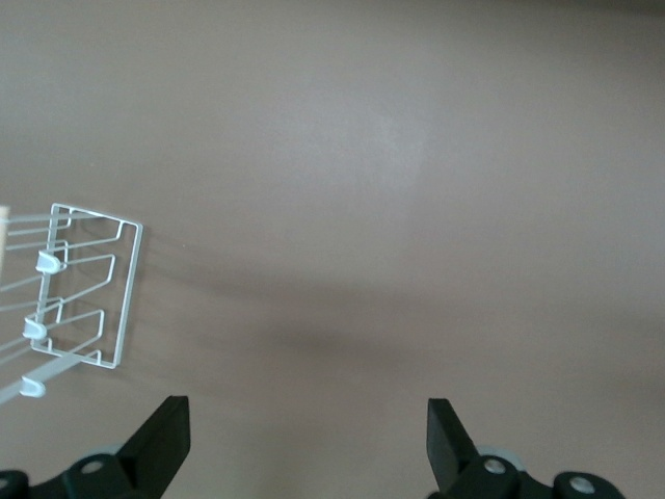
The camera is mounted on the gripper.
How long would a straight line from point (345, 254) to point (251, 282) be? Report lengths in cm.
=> 14.4 cm
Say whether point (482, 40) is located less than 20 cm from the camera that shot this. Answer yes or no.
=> no
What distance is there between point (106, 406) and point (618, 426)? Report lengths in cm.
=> 78.5 cm
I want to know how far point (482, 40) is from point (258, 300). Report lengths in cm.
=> 47.5 cm
